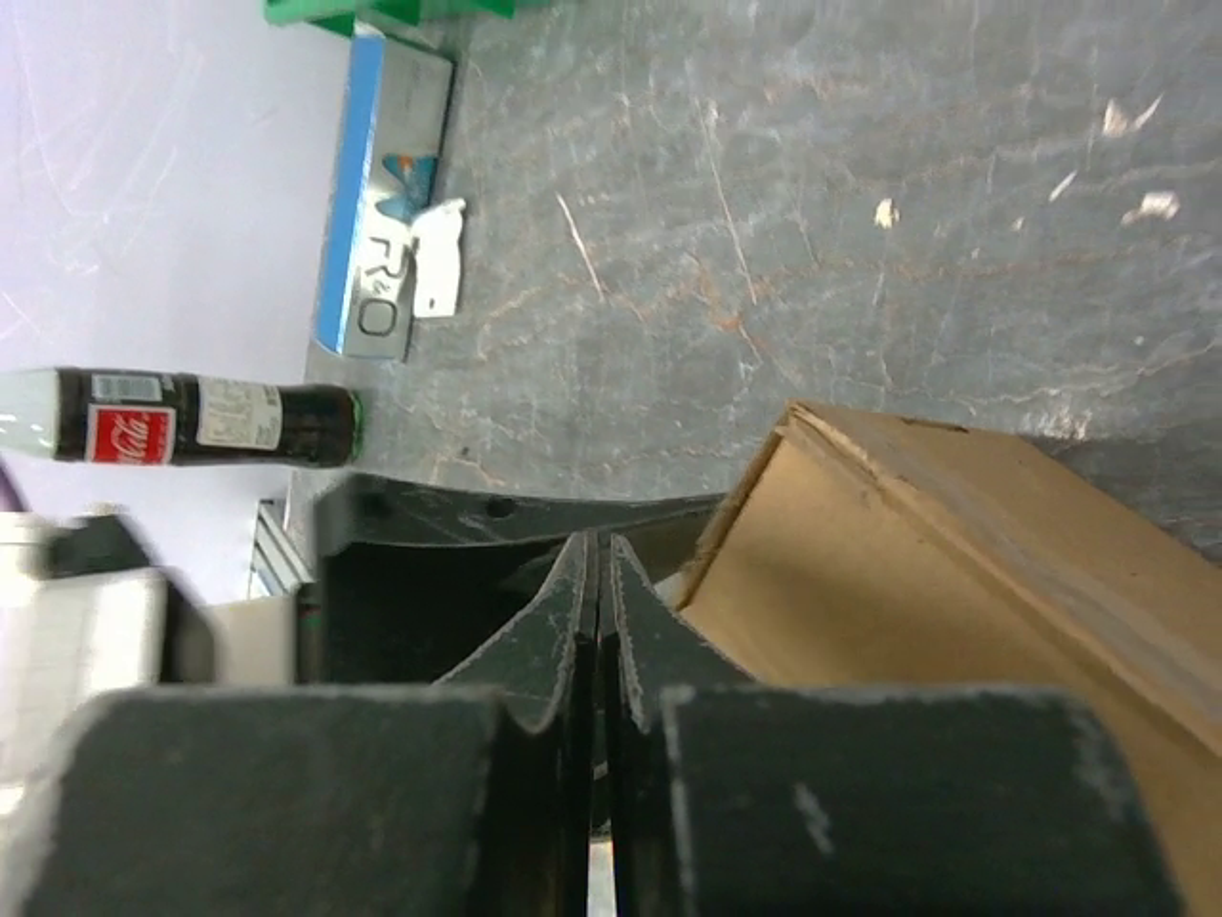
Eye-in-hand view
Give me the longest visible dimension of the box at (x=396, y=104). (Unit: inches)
7.3 inches
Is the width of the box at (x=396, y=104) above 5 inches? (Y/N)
N
